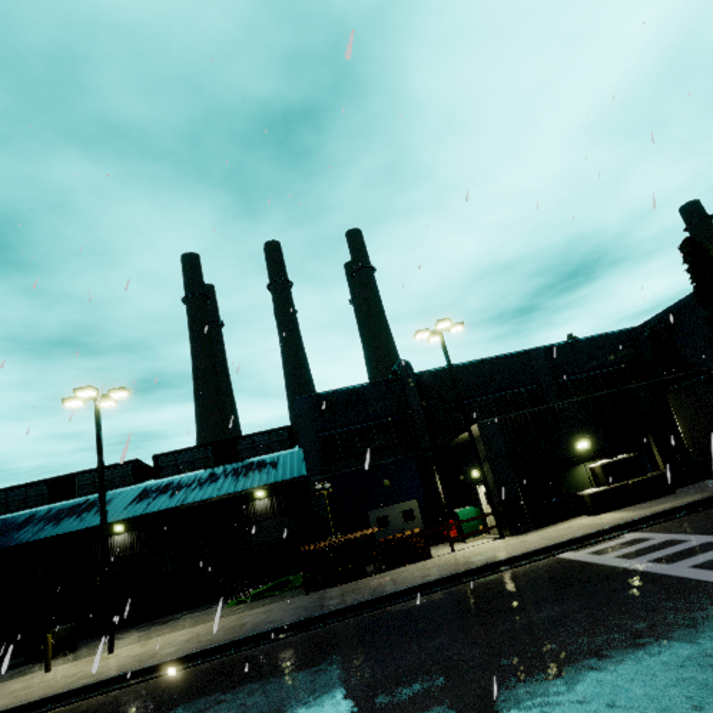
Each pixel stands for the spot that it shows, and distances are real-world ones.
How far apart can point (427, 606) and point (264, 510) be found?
75.6ft

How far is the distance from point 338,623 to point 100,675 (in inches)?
280

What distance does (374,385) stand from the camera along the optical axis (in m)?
29.3

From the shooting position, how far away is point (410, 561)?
19200mm

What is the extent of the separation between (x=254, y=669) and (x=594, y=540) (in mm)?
10953

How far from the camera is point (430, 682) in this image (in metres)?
7.34

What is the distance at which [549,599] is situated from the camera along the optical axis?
993 cm

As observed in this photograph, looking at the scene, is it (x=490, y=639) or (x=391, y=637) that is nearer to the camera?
(x=490, y=639)

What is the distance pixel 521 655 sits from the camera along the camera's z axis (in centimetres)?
736

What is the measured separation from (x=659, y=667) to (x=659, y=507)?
13.0 meters

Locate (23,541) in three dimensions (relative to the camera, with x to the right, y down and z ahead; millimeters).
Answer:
(-18350, 10389, 26782)

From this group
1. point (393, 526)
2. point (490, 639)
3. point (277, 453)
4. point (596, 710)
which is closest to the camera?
point (596, 710)

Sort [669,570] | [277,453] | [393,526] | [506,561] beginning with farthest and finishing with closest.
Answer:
[277,453] > [393,526] > [506,561] > [669,570]

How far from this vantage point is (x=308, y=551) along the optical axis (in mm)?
19185

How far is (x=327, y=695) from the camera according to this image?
8058mm

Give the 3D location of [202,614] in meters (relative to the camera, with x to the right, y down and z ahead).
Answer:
(-7.19, 12.32, 22.24)

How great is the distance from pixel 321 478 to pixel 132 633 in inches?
447

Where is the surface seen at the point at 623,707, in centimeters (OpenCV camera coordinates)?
(309, 407, 506)

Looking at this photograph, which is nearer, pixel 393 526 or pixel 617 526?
pixel 617 526

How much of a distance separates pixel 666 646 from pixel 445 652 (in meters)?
3.82

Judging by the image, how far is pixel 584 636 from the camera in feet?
24.2

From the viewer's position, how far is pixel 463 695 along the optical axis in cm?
655

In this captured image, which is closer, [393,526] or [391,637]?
[391,637]
